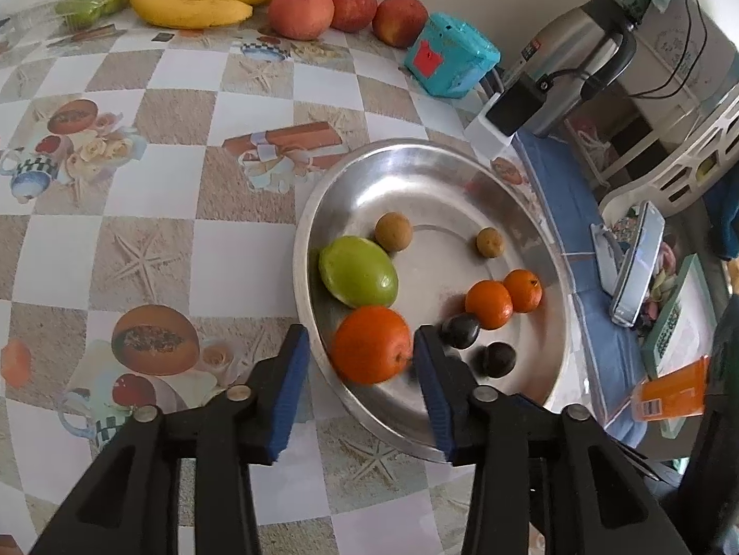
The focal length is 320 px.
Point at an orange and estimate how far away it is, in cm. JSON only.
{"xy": [371, 348], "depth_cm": 14.4}
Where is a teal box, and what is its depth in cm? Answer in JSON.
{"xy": [449, 56], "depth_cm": 29.8}
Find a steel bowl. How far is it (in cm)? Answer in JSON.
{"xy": [449, 197], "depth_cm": 27.1}
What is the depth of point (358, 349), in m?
0.144
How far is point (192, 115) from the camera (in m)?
0.212
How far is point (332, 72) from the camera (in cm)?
29.3
